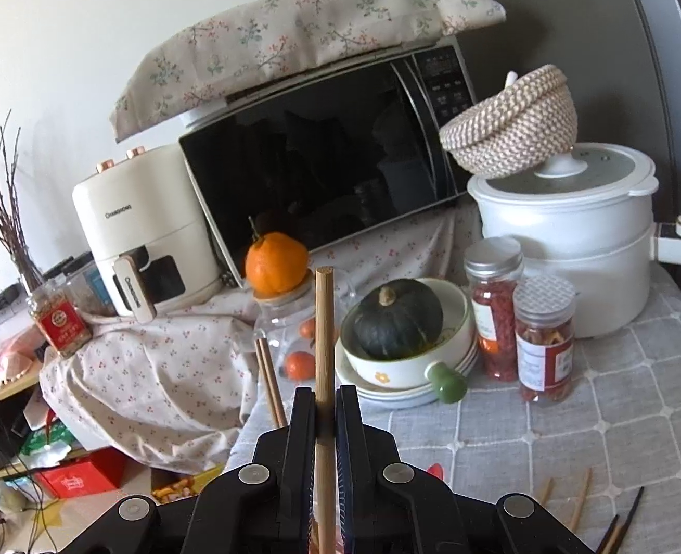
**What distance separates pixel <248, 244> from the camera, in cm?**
57.1 centimeters or so.

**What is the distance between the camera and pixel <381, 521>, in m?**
Approximately 0.064 meters.

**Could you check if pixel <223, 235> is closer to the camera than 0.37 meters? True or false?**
False.

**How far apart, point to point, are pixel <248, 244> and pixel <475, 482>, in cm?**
I get 45.1 centimeters.

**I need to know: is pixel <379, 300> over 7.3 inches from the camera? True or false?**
True.

